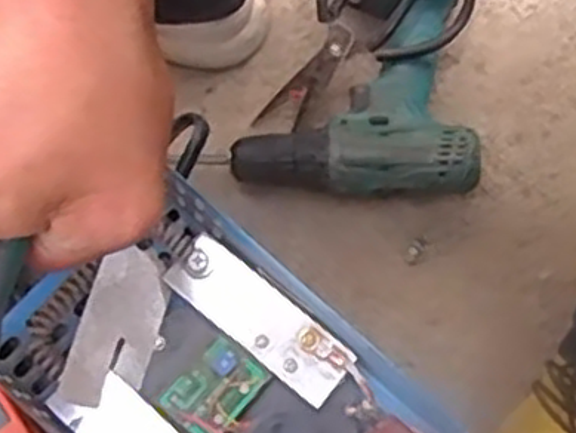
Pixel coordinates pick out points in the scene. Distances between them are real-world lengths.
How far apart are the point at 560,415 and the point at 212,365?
31.3cm

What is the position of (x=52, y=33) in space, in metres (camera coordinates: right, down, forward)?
(-0.059, -0.046, 0.240)

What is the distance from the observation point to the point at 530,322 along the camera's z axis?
0.66 meters

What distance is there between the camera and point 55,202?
24.9 cm

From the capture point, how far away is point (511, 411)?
63.6 centimetres

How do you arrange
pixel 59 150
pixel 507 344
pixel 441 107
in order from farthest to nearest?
1. pixel 441 107
2. pixel 507 344
3. pixel 59 150

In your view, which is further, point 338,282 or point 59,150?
point 338,282

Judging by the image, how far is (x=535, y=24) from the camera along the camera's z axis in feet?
2.46

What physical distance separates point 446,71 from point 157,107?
508 mm

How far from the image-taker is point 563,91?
28.60 inches

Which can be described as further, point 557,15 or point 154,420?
point 557,15

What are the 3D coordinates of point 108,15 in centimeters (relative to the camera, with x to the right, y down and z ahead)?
(-4.6, -5.2, 24.6)

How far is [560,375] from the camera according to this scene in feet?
1.91

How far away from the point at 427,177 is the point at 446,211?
0.149 feet

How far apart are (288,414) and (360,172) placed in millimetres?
325

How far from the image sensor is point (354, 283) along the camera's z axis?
0.68m

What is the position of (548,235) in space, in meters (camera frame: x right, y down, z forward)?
(0.190, 0.013, 0.684)

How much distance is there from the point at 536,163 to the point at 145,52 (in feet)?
1.65

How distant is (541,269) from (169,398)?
1.331ft

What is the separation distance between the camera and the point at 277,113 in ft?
2.34

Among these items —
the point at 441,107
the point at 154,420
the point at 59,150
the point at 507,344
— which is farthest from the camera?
the point at 441,107

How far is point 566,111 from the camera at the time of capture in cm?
71.9

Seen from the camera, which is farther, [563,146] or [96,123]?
[563,146]
